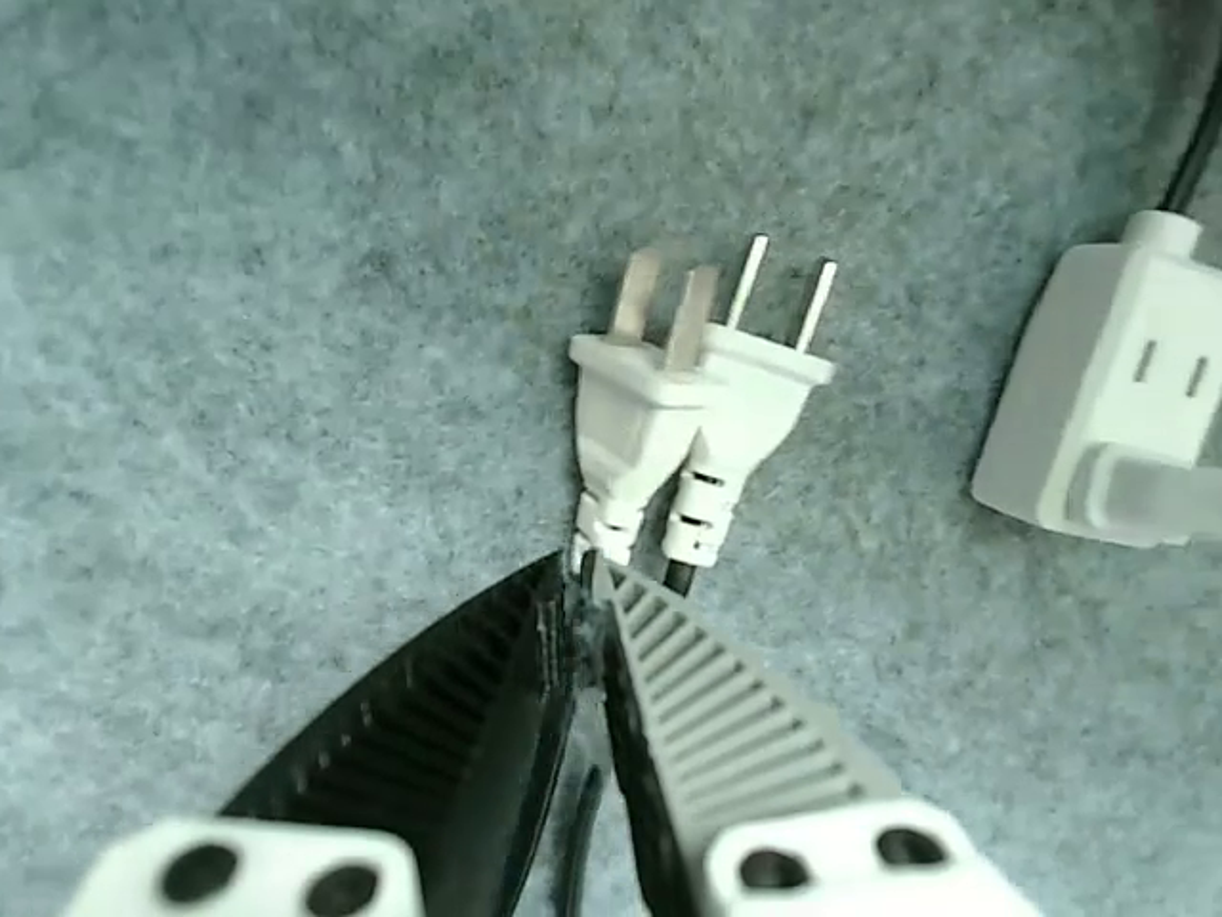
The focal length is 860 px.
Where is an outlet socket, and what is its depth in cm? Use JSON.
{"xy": [1108, 409], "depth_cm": 13.8}
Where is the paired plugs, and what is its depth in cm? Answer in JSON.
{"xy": [669, 392], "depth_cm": 12.7}
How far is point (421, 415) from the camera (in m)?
0.14
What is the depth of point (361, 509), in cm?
13.6
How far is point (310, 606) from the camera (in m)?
0.14
